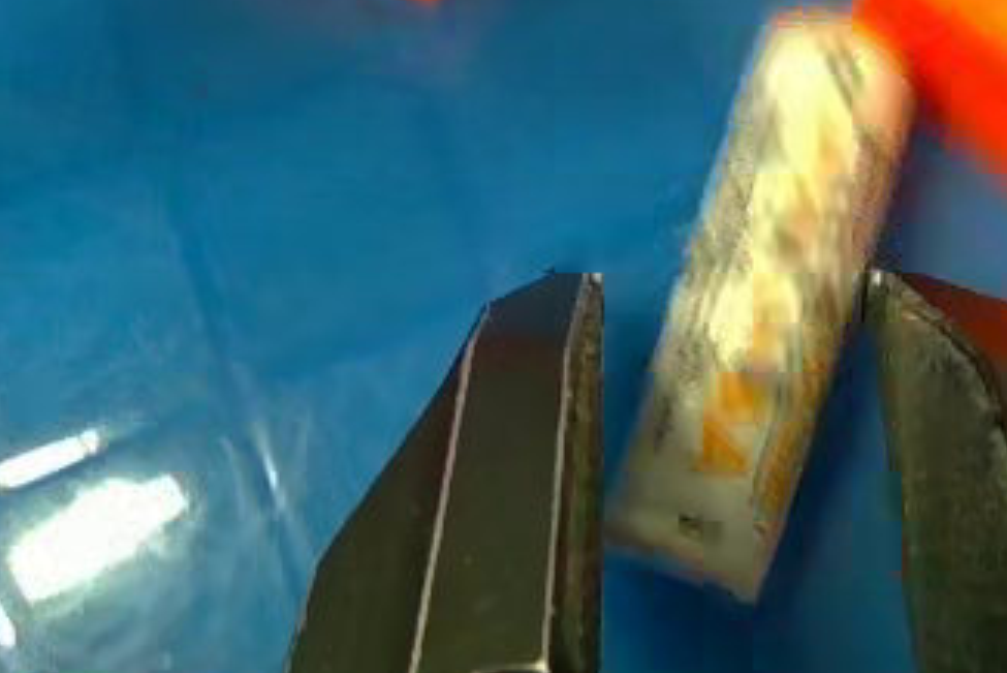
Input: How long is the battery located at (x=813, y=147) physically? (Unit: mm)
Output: 51 millimeters.
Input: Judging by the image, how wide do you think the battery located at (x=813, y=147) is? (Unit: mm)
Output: 15 millimeters.
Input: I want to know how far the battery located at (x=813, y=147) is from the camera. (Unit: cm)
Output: 10.7 centimeters.
